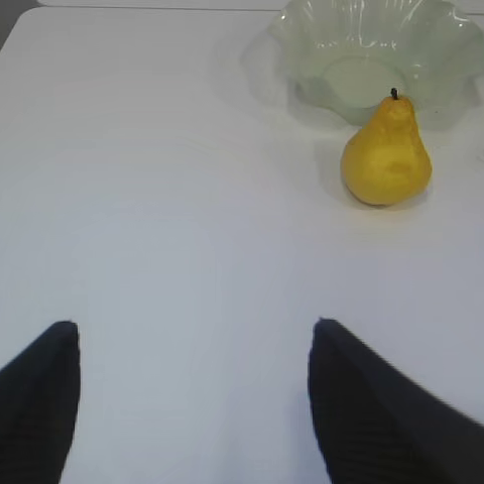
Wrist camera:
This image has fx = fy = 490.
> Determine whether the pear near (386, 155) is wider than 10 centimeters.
No.
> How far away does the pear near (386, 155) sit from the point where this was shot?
Around 39.2 centimeters.
